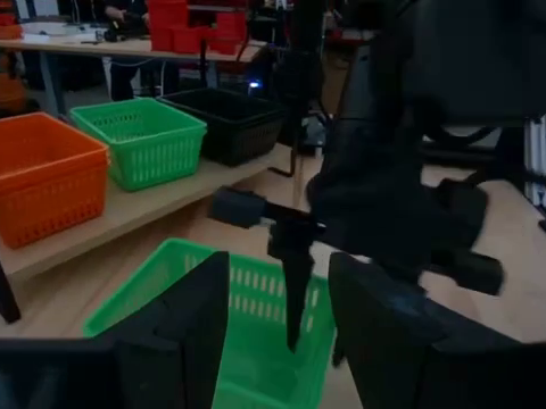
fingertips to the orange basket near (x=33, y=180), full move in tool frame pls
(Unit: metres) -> left by 0.184, down by 0.023 and forward by 0.184
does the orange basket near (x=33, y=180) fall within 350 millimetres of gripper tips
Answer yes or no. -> yes
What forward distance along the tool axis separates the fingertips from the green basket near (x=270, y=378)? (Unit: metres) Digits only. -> 0.113
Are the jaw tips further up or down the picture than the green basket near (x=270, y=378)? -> up
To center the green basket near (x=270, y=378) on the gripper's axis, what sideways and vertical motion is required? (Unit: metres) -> right by 0.003 and down by 0.154
